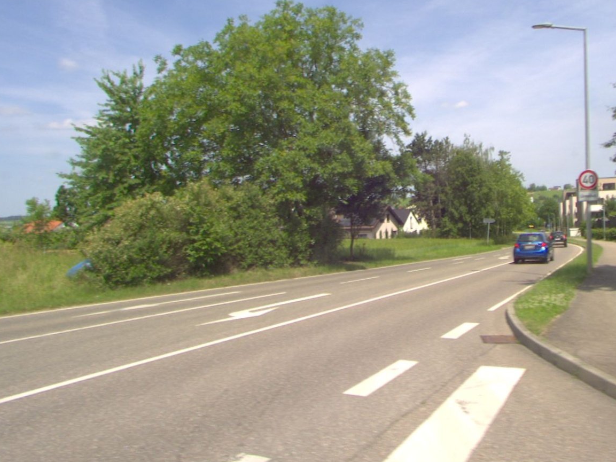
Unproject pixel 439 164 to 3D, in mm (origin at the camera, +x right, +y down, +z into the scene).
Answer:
(18215, -8799, 70583)

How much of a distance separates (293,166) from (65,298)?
10.5 metres

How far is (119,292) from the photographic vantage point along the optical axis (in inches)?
564

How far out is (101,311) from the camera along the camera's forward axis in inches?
453

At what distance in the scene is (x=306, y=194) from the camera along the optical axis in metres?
23.9

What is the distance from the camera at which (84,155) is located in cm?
2856

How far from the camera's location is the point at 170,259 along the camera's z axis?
1629 centimetres

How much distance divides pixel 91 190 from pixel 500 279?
18099 mm

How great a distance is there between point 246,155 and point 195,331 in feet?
46.1

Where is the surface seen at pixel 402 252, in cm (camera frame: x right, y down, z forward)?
(631, 142, 3442)

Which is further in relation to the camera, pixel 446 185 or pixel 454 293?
pixel 446 185

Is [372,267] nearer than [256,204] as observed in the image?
No

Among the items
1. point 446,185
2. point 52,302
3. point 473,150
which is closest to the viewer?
point 52,302

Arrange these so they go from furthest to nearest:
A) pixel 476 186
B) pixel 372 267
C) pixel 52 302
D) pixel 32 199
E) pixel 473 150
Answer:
pixel 473 150 → pixel 476 186 → pixel 32 199 → pixel 372 267 → pixel 52 302

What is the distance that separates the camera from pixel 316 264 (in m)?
22.9

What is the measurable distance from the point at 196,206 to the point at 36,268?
4.62 m

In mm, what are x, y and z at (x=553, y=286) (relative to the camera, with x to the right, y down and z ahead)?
(5858, 1285, 11889)

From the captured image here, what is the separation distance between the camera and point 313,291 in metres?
14.4

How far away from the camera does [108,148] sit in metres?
24.5

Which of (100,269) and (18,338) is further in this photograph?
(100,269)

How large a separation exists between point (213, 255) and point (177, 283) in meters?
1.95

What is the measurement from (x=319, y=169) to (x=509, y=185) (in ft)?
183

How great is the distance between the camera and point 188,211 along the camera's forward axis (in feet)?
57.0
